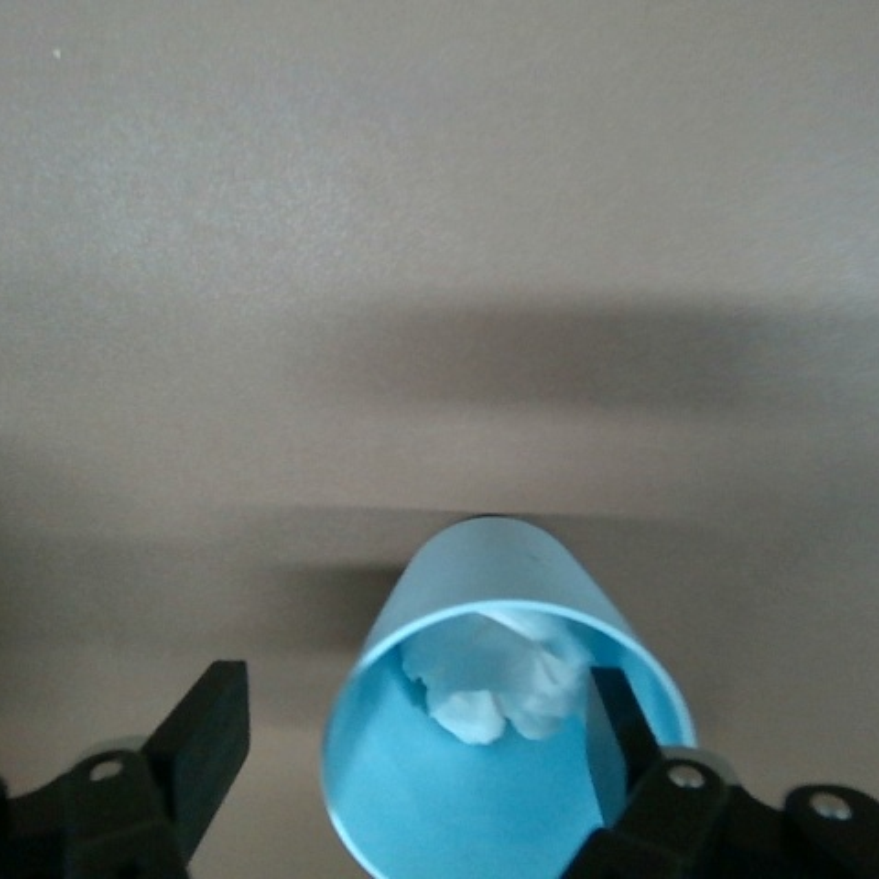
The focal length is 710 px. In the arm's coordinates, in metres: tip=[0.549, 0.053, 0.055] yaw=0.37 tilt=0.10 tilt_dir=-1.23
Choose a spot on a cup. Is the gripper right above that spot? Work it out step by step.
Cup: pixel (420, 788)
Going straight down, the gripper lands at: (425, 647)
Error right in the picture ≈ -0.002 m
Error up in the picture ≈ -0.029 m
Picture right, in the arm's axes = (cos(yaw), sin(yaw)) = (cos(0.37), sin(0.37)) = (0.932, 0.362)
Picture up, in the arm's axes = (-sin(yaw), cos(yaw)) = (-0.362, 0.932)
Move = error right × picture right + error up × picture up = -0.002 × (0.932, 0.362) + (-0.029) × (-0.362, 0.932) = (0.009, -0.028) m
Target = tip + move = (0.549, 0.053) + (0.009, -0.028) = (0.558, 0.025) m
Distance to move = √(0.009² + (-0.028)²) = 0.029 m
Lined up (within 0.02 m)? 0.029 ≥ 0.02, so no
